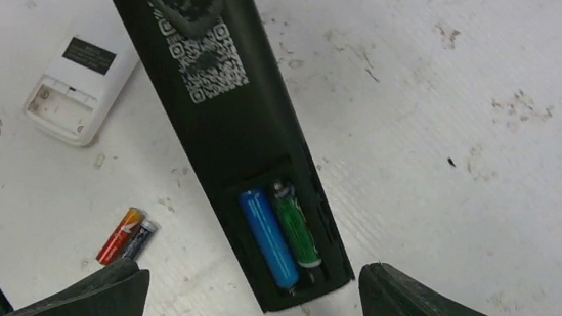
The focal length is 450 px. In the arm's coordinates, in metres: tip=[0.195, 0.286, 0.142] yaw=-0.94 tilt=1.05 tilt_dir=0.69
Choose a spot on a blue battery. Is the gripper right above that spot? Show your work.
Blue battery: pixel (252, 198)
Spot straight below the gripper: (255, 272)
Offset right in the image: about 0.000 m
Offset up in the image: about 0.024 m
Image right, in the arm's axes = (cos(yaw), sin(yaw)) = (cos(-0.94), sin(-0.94)) = (0.590, -0.808)
Image up, in the arm's axes = (-sin(yaw), cos(yaw)) = (0.808, 0.590)
Move = offset right * image right + offset up * image up = 0.000 * (0.590, -0.808) + 0.024 * (0.808, 0.590) = (0.019, 0.014) m
Target = tip + move = (0.195, 0.286) + (0.019, 0.014) = (0.214, 0.300) m
Distance to move = sqrt(0.019^2 + 0.014^2) = 0.024 m
Lined up (within 0.02 m)? 0.024 >= 0.02, so no
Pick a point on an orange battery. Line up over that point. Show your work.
Orange battery: pixel (128, 226)
Spot straight below the gripper: (255, 272)
Offset right in the image: about -0.098 m
Offset up in the image: about 0.037 m
Image right, in the arm's axes = (cos(yaw), sin(yaw)) = (cos(-0.94), sin(-0.94)) = (0.590, -0.808)
Image up, in the arm's axes = (-sin(yaw), cos(yaw)) = (0.808, 0.590)
Move = offset right * image right + offset up * image up = -0.098 * (0.590, -0.808) + 0.037 * (0.808, 0.590) = (-0.028, 0.101) m
Target = tip + move = (0.195, 0.286) + (-0.028, 0.101) = (0.167, 0.387) m
Distance to move = sqrt((-0.028)^2 + 0.101^2) = 0.105 m
Already lined up (within 0.02 m)? 0.105 >= 0.02, so no
